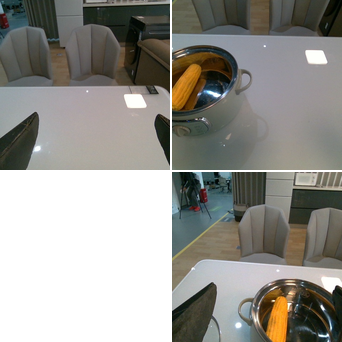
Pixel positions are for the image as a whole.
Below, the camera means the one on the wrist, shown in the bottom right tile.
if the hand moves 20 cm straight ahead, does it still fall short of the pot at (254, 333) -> nope
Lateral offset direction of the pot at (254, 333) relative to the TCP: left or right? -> left
